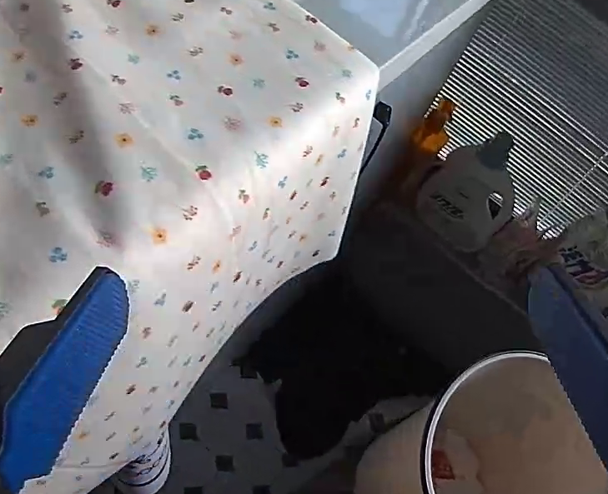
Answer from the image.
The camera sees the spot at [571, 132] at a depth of 77.8 centimeters.
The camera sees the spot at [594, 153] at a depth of 77.6 centimeters.
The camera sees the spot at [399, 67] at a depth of 34.1 centimeters.
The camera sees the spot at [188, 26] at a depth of 26.1 centimeters.
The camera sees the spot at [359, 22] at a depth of 32.8 centimeters.
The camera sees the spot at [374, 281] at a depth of 113.1 centimeters.
